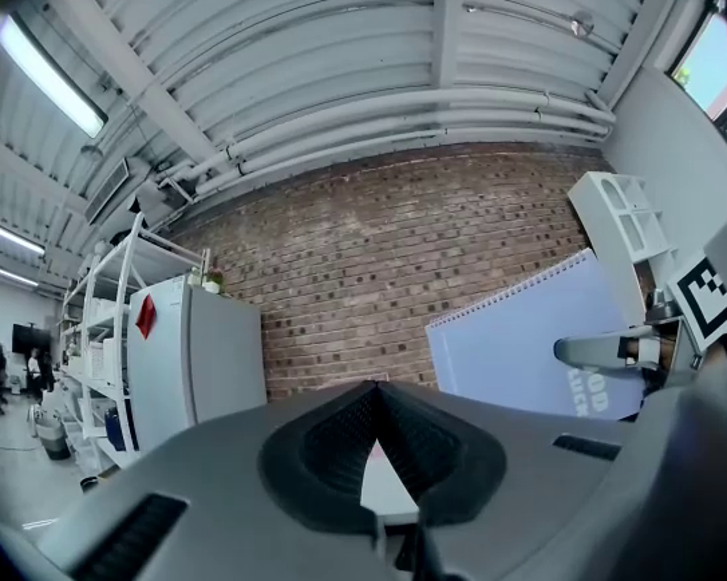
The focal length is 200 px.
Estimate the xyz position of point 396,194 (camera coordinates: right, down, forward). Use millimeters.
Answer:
(217, -639, 1252)

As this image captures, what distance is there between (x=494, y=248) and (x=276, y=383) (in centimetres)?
154.3

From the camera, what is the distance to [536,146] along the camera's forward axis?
3.779 feet

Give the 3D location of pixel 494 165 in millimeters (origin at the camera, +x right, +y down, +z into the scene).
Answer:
(970, -938, 1177)

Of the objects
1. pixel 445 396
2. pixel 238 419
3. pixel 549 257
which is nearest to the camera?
pixel 238 419

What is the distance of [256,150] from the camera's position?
47.35 inches

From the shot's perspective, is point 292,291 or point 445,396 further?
point 292,291

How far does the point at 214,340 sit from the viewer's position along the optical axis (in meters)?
0.786

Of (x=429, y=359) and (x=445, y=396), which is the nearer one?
(x=445, y=396)

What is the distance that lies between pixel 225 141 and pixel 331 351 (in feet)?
6.277

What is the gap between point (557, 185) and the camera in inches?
41.26

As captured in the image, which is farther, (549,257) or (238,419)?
(549,257)

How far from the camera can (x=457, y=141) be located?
4.170 ft

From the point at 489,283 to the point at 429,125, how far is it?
1.176 m

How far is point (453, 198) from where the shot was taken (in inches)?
46.25

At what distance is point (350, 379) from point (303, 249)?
841 mm

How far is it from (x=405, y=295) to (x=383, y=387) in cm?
102.5

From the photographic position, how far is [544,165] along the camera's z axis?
1.102 metres

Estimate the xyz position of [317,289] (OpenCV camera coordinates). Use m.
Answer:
(-0.272, -0.003, 1.202)

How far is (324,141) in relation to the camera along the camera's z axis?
116.1cm

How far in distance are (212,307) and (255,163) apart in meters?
1.068

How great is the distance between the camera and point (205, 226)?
1.552 meters

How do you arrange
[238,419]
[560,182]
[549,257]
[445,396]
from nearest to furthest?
[238,419], [445,396], [549,257], [560,182]
